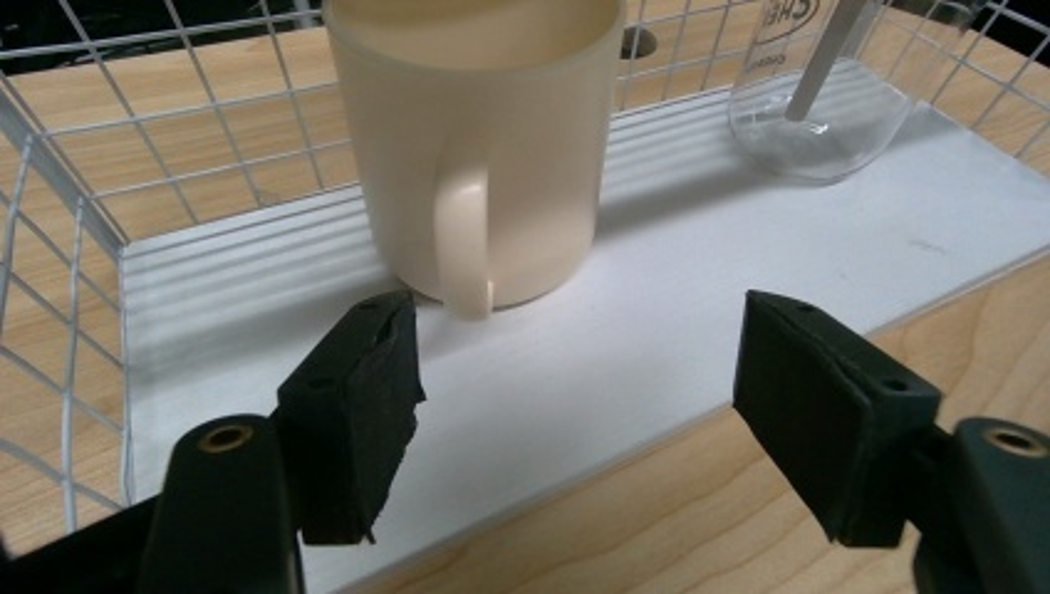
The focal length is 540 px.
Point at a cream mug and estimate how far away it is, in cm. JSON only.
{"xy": [479, 149], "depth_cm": 12.1}
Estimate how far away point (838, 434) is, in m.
0.07
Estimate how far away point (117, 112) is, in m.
0.28
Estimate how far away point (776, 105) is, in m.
0.23
